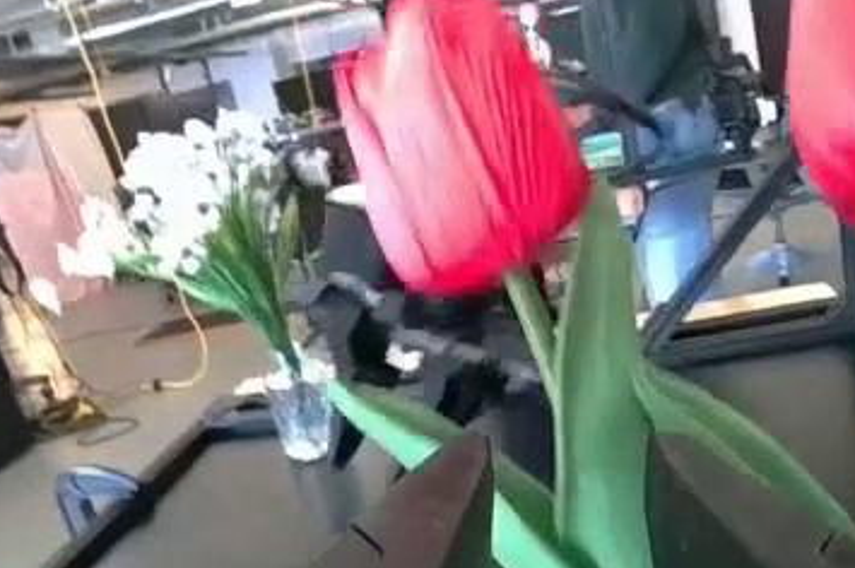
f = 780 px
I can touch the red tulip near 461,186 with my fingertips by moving 0.016 meters left, 0.038 meters up and 0.014 meters forward.
